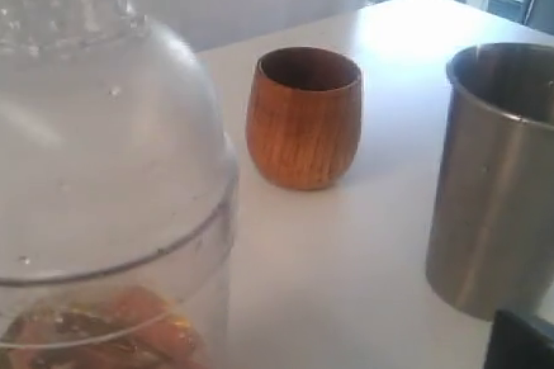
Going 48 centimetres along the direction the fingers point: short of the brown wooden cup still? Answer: No
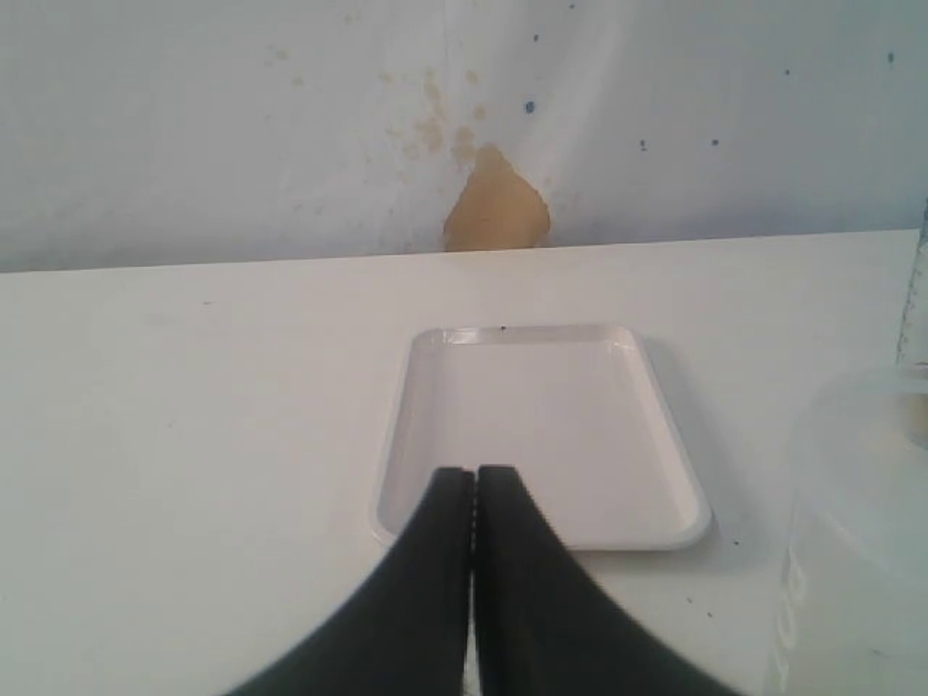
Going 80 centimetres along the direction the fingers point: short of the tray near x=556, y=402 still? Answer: No
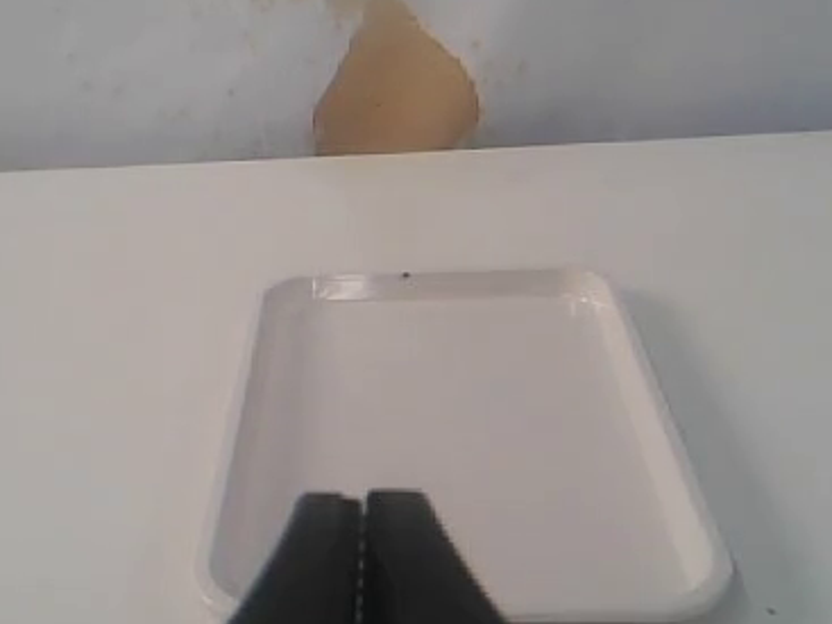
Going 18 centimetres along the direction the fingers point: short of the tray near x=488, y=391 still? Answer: Yes
